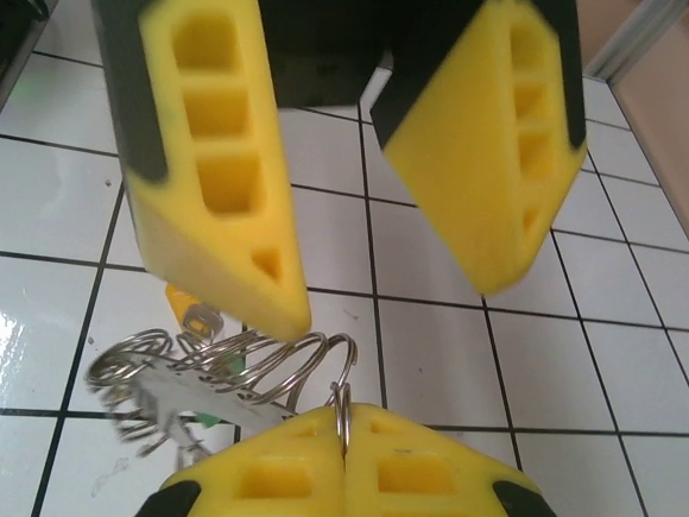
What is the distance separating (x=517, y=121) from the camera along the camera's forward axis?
0.103 m

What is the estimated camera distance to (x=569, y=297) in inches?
17.26

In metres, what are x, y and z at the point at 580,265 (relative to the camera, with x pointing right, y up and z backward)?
(0.233, -0.007, -0.467)

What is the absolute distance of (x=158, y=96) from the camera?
72 mm

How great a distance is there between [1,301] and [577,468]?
0.411 m

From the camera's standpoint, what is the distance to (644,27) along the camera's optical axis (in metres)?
0.674

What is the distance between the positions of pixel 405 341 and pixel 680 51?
23.79 inches

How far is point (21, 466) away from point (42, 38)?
0.356 m

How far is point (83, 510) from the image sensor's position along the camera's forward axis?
0.242 metres

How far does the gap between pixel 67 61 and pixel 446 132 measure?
41.1 centimetres

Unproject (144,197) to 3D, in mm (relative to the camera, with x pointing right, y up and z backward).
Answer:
(-31, 9, -72)

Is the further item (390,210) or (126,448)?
(390,210)

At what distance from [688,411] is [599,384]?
0.297ft

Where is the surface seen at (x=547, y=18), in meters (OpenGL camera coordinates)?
(0.046, 0.054, -0.106)

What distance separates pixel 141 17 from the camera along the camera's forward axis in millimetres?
71

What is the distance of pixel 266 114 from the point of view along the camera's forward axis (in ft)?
0.261

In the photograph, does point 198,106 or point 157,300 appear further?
point 157,300

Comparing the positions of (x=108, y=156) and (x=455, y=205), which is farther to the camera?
(x=108, y=156)

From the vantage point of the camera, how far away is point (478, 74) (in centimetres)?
10.5

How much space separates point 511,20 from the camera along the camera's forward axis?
0.332 feet

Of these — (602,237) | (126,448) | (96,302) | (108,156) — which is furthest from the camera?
(602,237)

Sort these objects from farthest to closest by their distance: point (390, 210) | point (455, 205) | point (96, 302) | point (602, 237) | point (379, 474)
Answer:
point (602, 237), point (390, 210), point (96, 302), point (455, 205), point (379, 474)

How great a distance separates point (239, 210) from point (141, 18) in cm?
3.5
